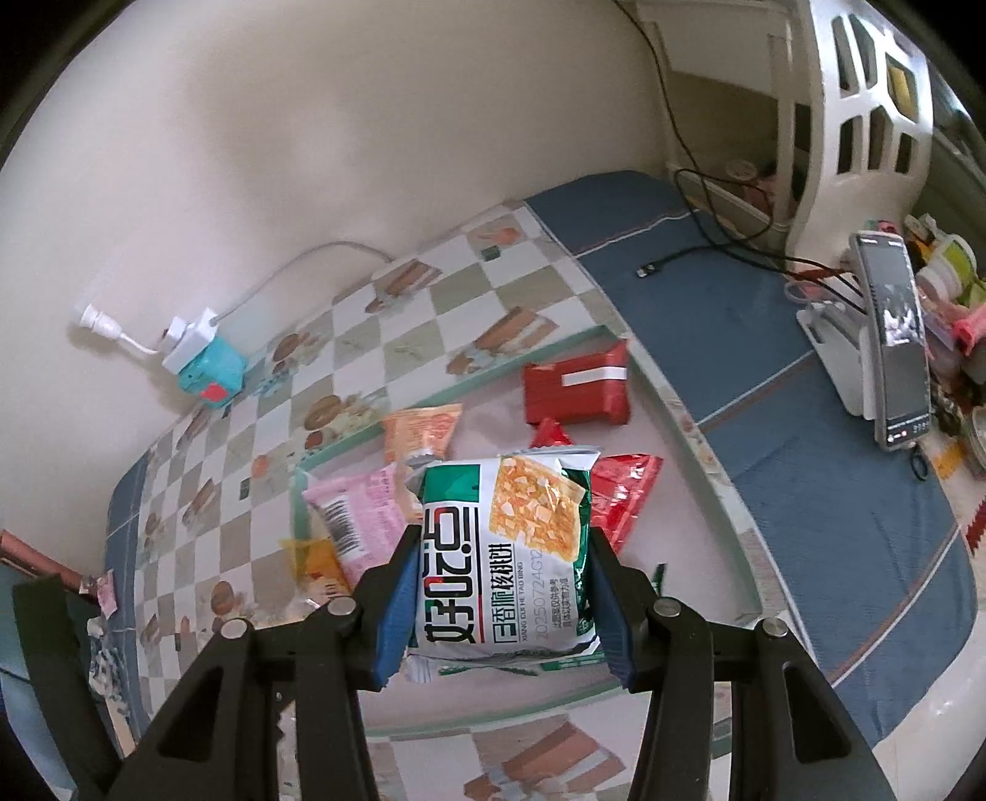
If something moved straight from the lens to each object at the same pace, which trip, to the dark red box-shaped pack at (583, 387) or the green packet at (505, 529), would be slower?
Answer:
the dark red box-shaped pack
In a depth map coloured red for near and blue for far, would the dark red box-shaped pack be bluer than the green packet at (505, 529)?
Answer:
yes
